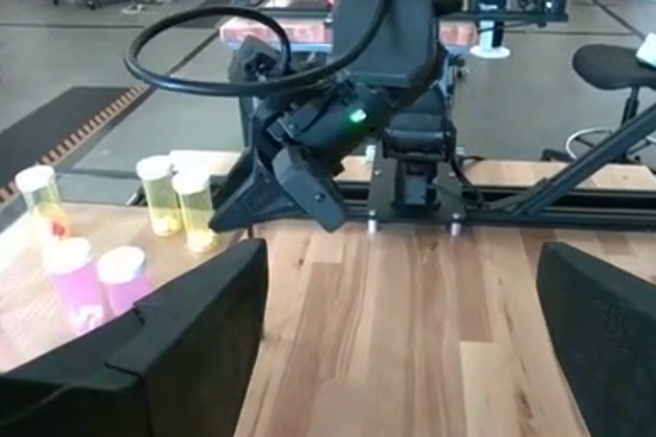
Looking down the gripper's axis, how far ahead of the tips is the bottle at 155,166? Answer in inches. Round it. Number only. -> 12
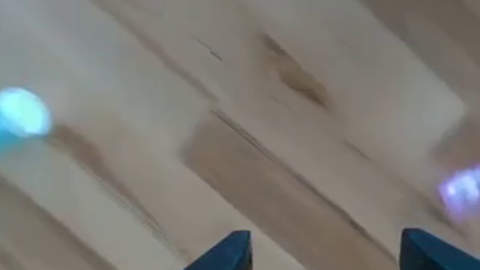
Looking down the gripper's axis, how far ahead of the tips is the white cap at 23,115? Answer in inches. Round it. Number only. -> 6
